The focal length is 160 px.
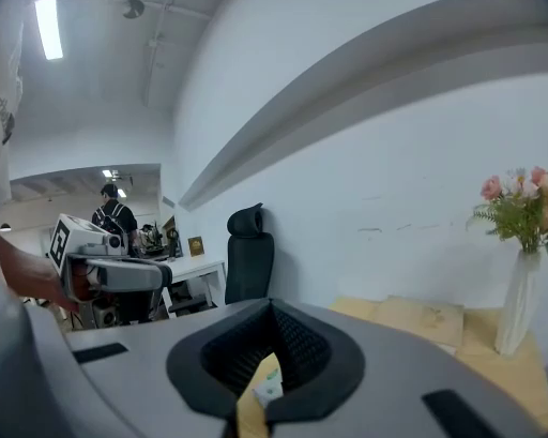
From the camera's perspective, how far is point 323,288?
637 mm

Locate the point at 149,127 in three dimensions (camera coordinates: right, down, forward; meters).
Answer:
(-1.943, -1.429, 1.967)

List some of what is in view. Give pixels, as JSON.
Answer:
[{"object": "pack", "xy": [268, 386]}, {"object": "flat cardboard box", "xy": [421, 321]}]

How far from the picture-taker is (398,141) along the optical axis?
0.37 meters

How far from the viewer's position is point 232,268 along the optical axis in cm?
95.4

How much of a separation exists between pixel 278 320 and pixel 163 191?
262.1 cm

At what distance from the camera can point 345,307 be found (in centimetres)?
48.6

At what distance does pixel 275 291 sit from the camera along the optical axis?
0.89 metres

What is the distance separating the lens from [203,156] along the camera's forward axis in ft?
3.50

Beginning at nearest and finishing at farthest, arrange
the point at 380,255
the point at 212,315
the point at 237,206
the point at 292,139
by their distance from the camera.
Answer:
the point at 212,315 < the point at 380,255 < the point at 292,139 < the point at 237,206

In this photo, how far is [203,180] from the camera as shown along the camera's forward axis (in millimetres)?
1334

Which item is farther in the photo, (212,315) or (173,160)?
(173,160)

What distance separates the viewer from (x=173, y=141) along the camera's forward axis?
2.11 meters

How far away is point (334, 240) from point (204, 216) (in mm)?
1471

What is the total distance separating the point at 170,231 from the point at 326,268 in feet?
7.95

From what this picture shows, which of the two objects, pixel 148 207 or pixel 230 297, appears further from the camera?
pixel 148 207

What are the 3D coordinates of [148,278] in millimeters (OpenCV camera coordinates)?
(-133, 63, 140)

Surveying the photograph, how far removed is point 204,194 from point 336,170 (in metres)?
1.40
